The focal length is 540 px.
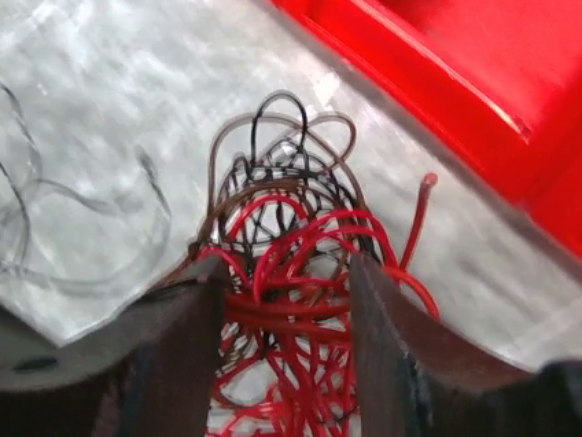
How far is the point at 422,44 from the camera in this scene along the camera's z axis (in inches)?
6.73

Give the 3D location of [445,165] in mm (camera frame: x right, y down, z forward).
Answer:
(61, -21, 209)

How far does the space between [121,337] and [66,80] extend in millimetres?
248

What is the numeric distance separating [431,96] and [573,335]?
9.6 centimetres

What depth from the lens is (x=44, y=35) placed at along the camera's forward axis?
30.9 cm

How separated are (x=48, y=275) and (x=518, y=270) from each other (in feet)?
0.74

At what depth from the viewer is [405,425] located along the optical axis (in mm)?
62

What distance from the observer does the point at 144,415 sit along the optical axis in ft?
0.25

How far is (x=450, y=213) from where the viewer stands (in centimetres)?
20.6

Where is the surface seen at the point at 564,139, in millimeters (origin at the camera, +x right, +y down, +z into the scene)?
(75, -21, 143)

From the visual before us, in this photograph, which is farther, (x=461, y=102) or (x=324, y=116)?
(x=324, y=116)

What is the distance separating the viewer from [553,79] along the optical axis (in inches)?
7.73

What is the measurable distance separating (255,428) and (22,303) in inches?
5.93

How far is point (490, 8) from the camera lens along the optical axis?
8.24 inches

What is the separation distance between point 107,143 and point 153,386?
220 millimetres

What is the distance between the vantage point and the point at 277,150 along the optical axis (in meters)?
0.24

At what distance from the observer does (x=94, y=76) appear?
0.949 feet

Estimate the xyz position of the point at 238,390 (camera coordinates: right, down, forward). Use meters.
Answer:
(-0.021, 0.070, 0.224)

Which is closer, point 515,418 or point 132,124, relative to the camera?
point 515,418

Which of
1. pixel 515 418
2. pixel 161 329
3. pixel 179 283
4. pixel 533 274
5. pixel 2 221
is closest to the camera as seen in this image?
pixel 515 418

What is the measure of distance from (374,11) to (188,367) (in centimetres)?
13.3

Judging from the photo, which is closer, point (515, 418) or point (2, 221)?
point (515, 418)

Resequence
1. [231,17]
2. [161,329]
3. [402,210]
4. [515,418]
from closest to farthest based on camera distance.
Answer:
[515,418] < [161,329] < [402,210] < [231,17]
